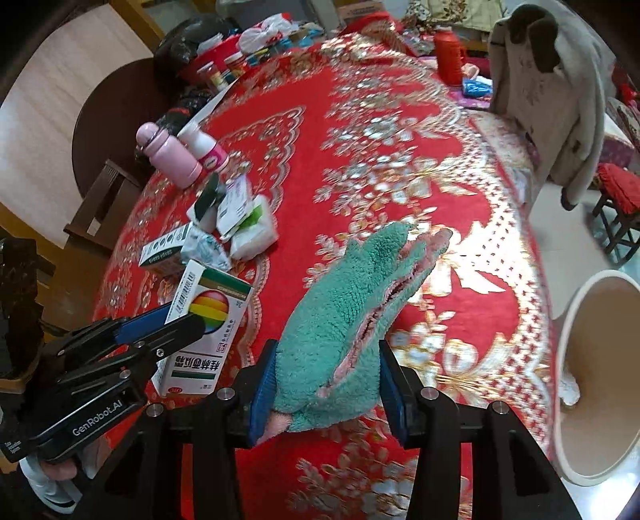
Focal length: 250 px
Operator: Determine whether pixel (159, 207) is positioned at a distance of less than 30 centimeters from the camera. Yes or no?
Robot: no
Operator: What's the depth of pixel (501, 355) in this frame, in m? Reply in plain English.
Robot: From the viewpoint of this photo, pixel (501, 355) is 0.143 meters away.
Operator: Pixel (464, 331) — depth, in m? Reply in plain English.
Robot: The camera is separated from pixel (464, 331) by 0.162 meters.
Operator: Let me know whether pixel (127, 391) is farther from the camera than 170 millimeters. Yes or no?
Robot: no
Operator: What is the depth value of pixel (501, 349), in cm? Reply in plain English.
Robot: Pixel (501, 349) has a depth from the camera of 14.4 centimeters.
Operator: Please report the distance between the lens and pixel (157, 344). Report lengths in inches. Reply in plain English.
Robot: In camera coordinates, pixel (157, 344) has a depth of 4.6 inches.
